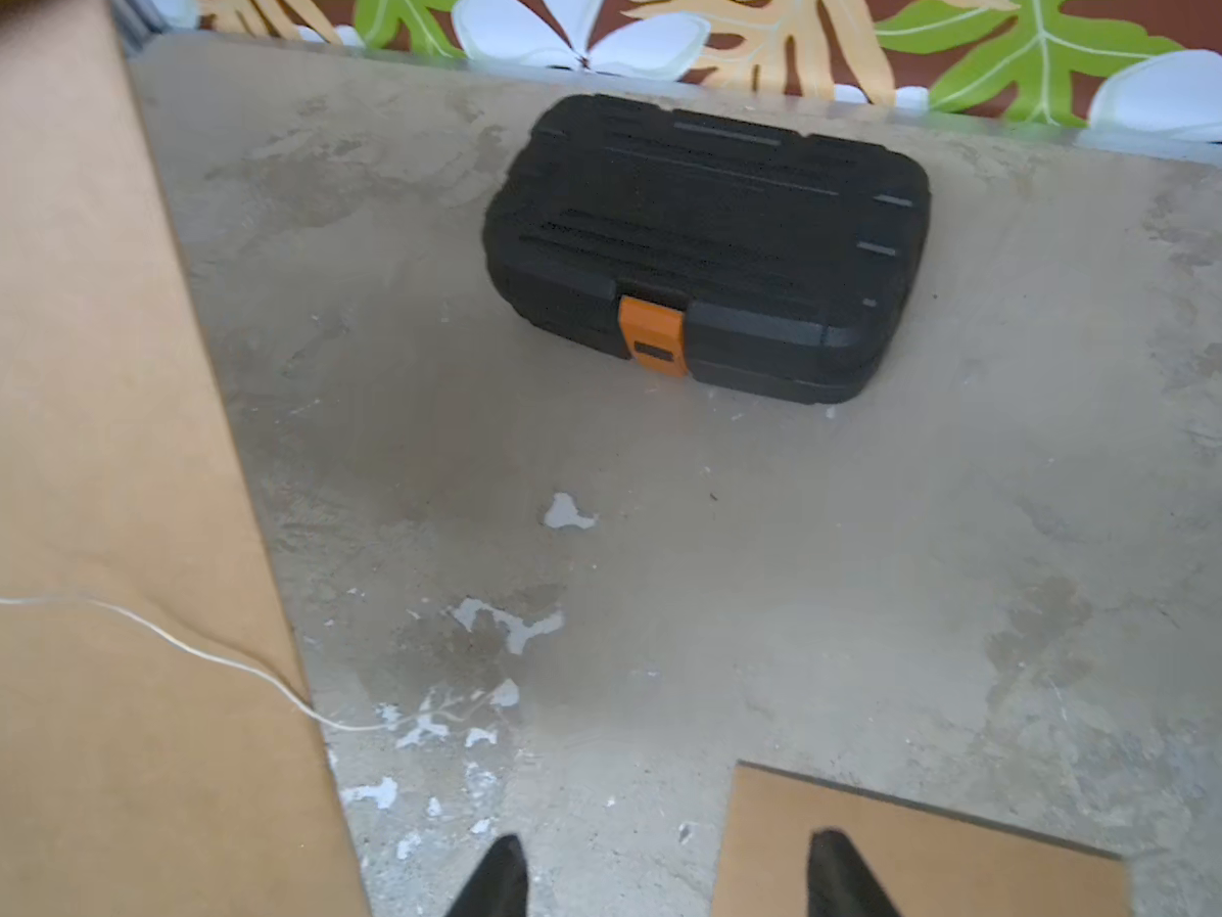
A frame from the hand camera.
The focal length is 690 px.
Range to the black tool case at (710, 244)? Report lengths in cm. 38.6 cm
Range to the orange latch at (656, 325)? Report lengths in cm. 38.4 cm
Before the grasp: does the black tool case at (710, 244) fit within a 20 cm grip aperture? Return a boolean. true
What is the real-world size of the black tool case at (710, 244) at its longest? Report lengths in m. 0.248 m
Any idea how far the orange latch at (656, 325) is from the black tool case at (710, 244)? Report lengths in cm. 5.2 cm
